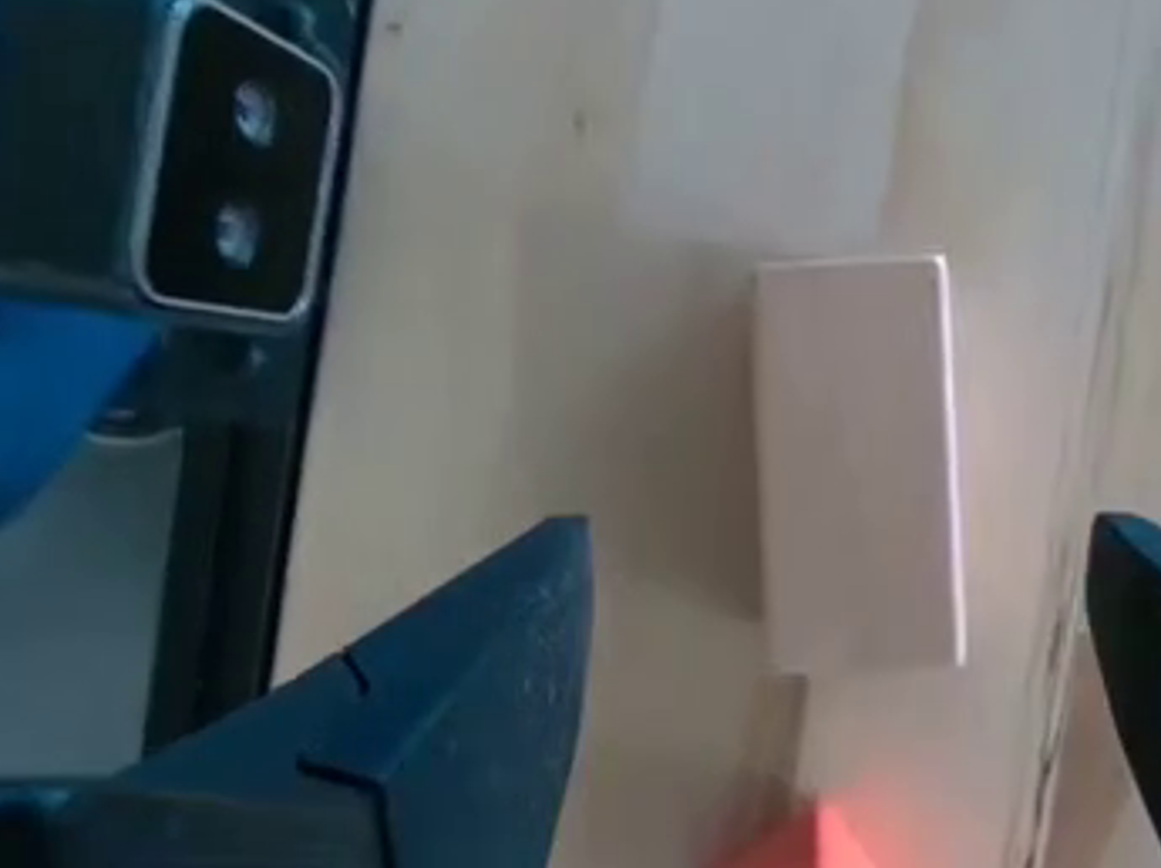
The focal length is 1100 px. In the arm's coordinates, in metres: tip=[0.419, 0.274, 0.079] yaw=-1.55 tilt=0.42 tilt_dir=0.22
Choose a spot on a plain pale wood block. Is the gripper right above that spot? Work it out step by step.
Plain pale wood block: pixel (856, 469)
Spot straight below the gripper: (851, 516)
Error right in the image ≈ 0.001 m
Error up in the image ≈ 0.007 m
Image right, in the arm's axes = (cos(yaw), sin(yaw)) = (cos(-1.55), sin(-1.55)) = (0.021, -1.000)
Image up, in the arm's axes = (-sin(yaw), cos(yaw)) = (1.000, 0.021)
Move = error right × image right + error up × image up = 0.001 × (0.021, -1.000) + 0.007 × (1.000, 0.021) = (0.007, -0.001) m
Target = tip + move = (0.419, 0.274) + (0.007, -0.001) = (0.426, 0.273) m
Distance to move = √(0.007² + (-0.001)²) = 0.007 m
Lined up (within 0.02 m)? 0.007 < 0.02, so yes
